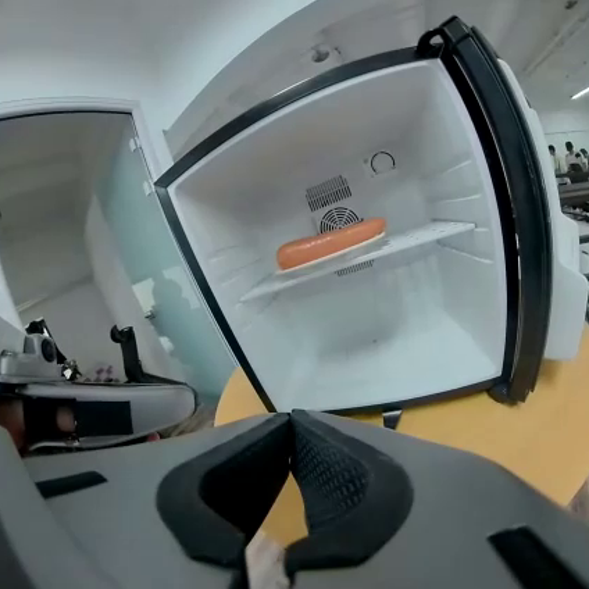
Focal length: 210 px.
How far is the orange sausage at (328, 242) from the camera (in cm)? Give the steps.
Actual size: about 16.8 cm
Edge pixels: (278, 259), (385, 224)
Size in the image = sqrt((385 - 278)^2 + (259 - 224)^2) = 113 px
Distance = focal length * actual size / size in the image = 210 * 16.8 / 113 = 31.2 cm
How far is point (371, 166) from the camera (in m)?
0.350
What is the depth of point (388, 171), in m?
0.345
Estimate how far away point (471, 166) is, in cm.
16.7
